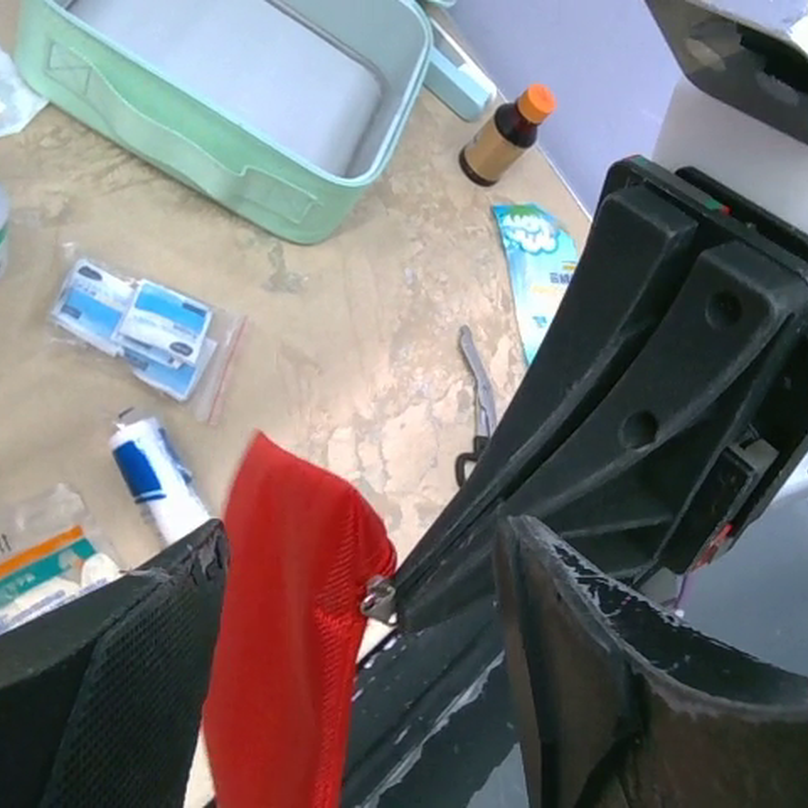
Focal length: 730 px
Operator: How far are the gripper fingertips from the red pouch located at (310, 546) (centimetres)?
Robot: The fingertips are 3.6 cm from the red pouch located at (310, 546).
